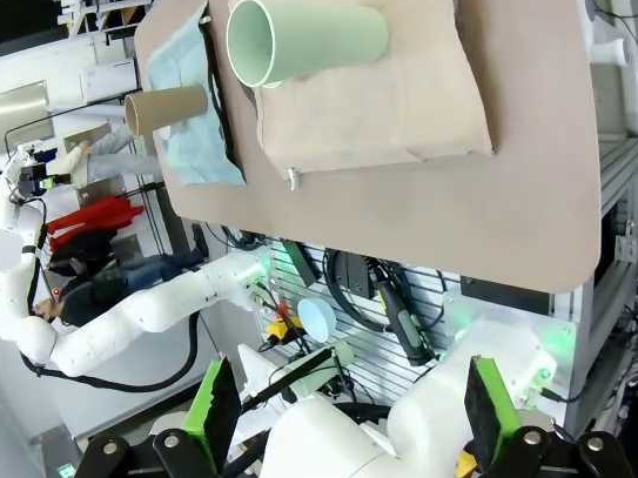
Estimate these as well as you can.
<question>Find the real distance, not the image one, between point (x=53, y=13) and point (x=17, y=356). Answer in centimeters. No need to be exact.</question>
<answer>354 centimetres or so.</answer>
<question>does the camera sit more than 74 centimetres from the beige mat seen at (x=376, y=87)
Reply YES or NO.</question>
<answer>NO</answer>
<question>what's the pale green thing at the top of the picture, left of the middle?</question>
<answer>it's a mint green cup lying on its side in the picture.</answer>
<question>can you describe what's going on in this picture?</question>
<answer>it's a sideways view of a robotics lab, with a rounded tabletop holding two cups and a couple of pieces of cloth or fabric pouches. white robot arms and a bunch of cables are next to the table, and there are people in the background. the black and green fingers of a gripper show at the bottom edge.</answer>
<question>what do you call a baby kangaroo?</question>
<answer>a joey</answer>
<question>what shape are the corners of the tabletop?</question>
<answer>rounded</answer>
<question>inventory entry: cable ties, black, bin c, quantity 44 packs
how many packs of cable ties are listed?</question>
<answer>44 packs</answer>
